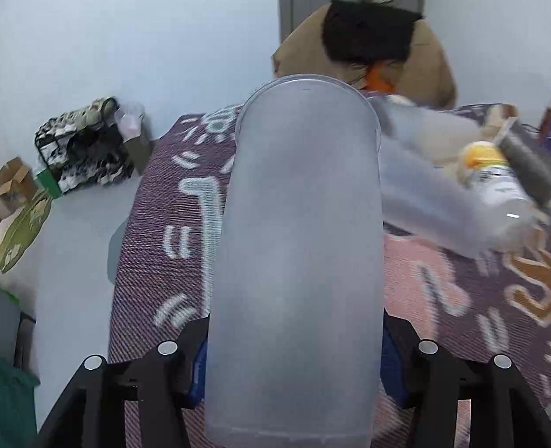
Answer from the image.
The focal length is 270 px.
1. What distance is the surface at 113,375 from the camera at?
~0.067 m
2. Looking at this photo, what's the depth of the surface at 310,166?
~0.096 m
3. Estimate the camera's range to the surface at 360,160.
~0.104 m
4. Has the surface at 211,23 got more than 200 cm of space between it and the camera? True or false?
false
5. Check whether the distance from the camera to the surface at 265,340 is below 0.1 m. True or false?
true
